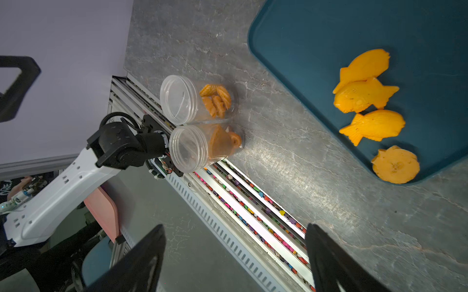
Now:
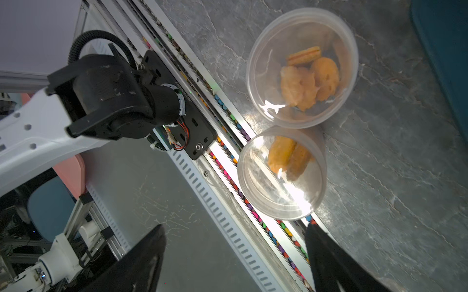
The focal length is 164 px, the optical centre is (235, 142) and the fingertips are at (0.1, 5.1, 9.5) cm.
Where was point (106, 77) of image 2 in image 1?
[113, 132]
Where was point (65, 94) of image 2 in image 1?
[95, 146]
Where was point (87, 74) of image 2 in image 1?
[104, 133]
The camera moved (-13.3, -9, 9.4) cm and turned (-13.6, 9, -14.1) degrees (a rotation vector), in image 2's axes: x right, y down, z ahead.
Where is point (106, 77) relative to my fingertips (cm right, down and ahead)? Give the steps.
Same point in image 1: (113, 132)
Lens distortion: small
Without the rotation = (113, 132) rotated by (13.6, -9, 14.1) degrees = (69, 46)
Shift in x = 69 − 106 = -37 px
Pixels from centre = 69 − 235 = -166 px
Depth = (focal length × move right − pixels from centre × move ahead) / shift = (164 × (-13.3) − (-166) × 9.4) / (-37) = (-2181.2 − (-1560.4)) / (-37) = -620.8 / (-37) = 16.8 cm
Right of the camera ≈ -13.2 cm
Down from the camera ≈ -6.2 cm
Offset = (right, down, depth) − fingertips = (-13.2, -6.2, 16.8) − (0.1, 5.1, 9.5) = (-13.3, -11.3, 7.3) cm
Between the fingers? no
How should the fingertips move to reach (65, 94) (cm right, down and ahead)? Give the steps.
Same point in image 1: (95, 146)
Lens distortion: small, but non-square pixels can throw off triangulation
Depth by eye ≈ 16.8 cm
Right of the camera ≈ -17.5 cm
Down from the camera ≈ -4.6 cm
Offset = (right, down, depth) − fingertips = (-17.5, -4.6, 16.8) − (0.1, 5.1, 9.5) = (-17.6, -9.7, 7.3) cm
Between the fingers? no
